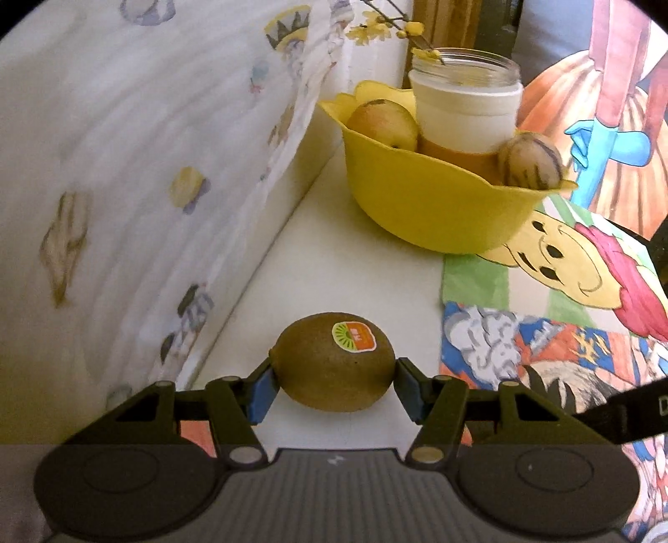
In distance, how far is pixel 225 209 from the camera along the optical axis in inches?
4.66

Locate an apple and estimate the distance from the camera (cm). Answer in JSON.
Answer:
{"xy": [382, 123], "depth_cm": 19.4}

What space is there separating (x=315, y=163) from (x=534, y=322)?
0.24 m

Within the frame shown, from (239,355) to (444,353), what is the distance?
0.13 m

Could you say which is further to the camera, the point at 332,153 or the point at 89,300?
the point at 332,153

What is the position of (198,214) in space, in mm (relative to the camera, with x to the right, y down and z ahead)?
(-52, -28, 105)

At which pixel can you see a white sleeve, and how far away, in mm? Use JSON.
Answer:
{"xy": [467, 109], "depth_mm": 160}

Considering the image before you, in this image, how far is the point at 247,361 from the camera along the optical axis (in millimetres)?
178

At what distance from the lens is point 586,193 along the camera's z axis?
0.51m

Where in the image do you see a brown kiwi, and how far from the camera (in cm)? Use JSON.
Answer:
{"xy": [332, 361], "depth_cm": 12.4}

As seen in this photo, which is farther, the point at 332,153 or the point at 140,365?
the point at 332,153

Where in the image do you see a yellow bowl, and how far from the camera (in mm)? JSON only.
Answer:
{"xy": [422, 205], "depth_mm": 195}

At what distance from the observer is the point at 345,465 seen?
55 millimetres

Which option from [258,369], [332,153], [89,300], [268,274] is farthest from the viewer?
[332,153]

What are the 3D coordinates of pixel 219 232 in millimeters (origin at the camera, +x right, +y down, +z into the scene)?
(-48, -24, 120)

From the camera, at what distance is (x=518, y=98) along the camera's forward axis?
0.15 m

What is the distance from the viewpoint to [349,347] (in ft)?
0.42

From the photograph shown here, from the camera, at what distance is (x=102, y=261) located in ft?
0.21

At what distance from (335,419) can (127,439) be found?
4.77 inches

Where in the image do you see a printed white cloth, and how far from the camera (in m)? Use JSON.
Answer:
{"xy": [125, 188], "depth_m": 0.067}

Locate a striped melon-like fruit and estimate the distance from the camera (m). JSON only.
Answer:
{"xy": [530, 163], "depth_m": 0.155}

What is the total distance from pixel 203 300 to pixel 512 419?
119 mm

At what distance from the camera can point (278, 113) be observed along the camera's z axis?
0.410ft
